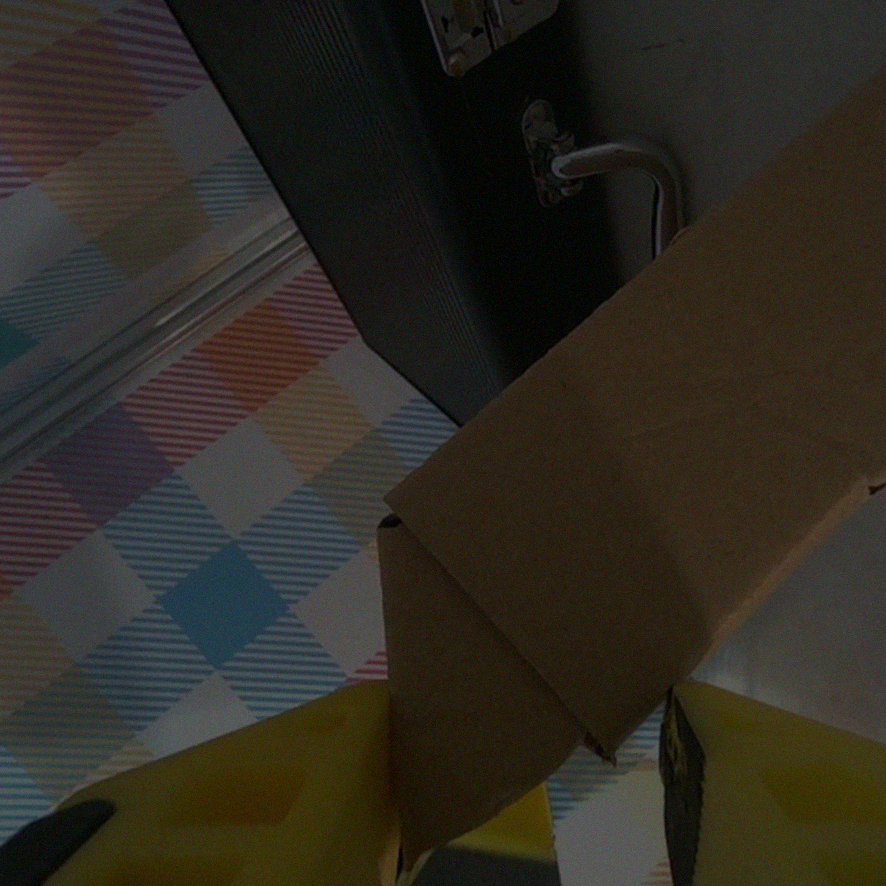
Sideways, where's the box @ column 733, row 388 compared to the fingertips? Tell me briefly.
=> Estimate: 27 mm to the right.
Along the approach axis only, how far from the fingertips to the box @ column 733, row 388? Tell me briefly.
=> Around 23 mm forward.
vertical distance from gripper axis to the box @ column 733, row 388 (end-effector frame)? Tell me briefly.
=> 37 mm up in the tool frame.
